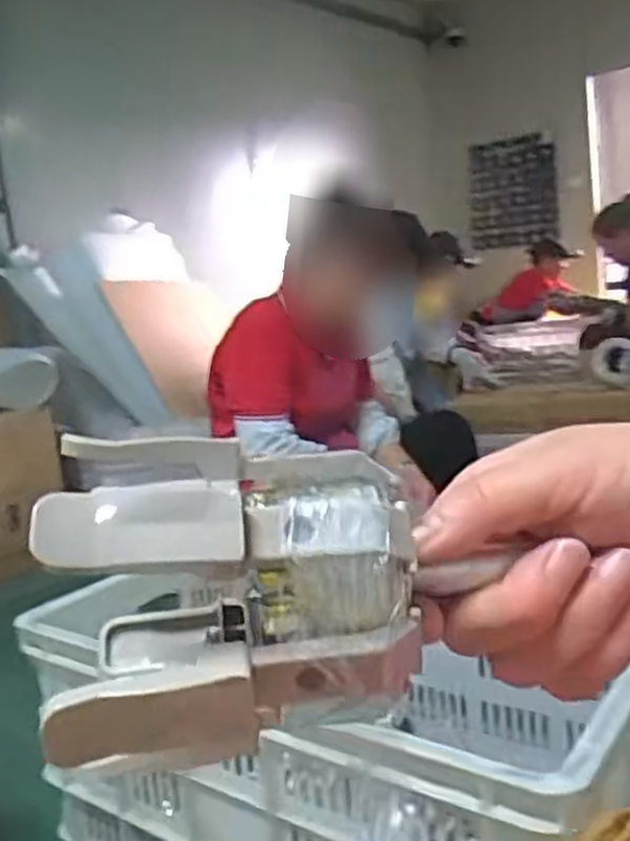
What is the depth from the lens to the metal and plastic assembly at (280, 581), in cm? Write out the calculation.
Edge pixels: (28, 545), (517, 548)
Actual size parallel to the image plane ≈ 13.0 cm
Apparent size = √((517 − 28)² + (548 − 545)²) = 489 px
Focal length ≈ 790 px
Distance = focal length × actual size ÷ apparent size = 790 × 13.0 ÷ 489 = 21.0 cm
